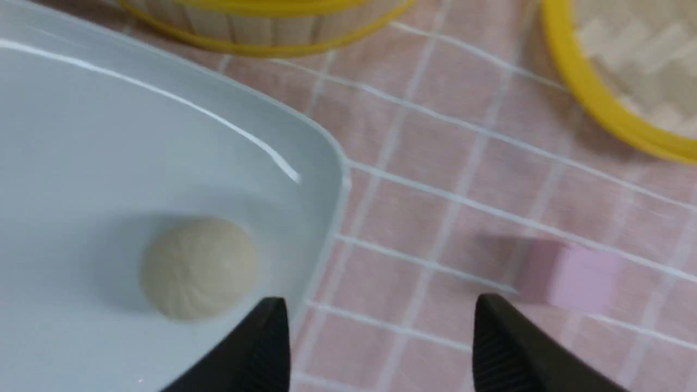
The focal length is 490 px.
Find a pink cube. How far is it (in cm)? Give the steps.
Position in the image: (567, 278)
Endpoints: (523, 267), (615, 285)
Span in the image = sqrt((615 - 523)^2 + (285 - 267)^2) = 94 px
True span ≈ 4.5 cm
Distance from the camera = focal length * true span / span in the image = 490 * 4.5 / 94 = 23.5 cm
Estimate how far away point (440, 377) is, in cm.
26.3
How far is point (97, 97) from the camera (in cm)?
22.8
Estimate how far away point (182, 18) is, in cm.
20.6
